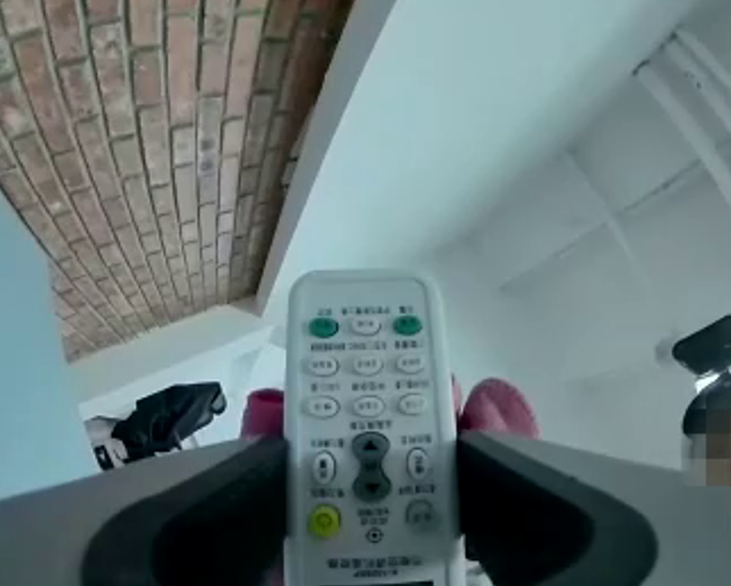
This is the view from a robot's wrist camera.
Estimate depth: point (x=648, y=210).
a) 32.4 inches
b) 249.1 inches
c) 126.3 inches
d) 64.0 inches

d

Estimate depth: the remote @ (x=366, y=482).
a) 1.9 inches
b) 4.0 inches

b

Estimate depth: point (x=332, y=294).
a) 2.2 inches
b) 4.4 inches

b

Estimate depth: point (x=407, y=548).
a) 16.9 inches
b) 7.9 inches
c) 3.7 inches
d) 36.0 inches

c

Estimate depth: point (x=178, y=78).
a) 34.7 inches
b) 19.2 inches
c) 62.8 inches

b

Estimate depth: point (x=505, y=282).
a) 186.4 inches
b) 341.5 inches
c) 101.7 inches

c

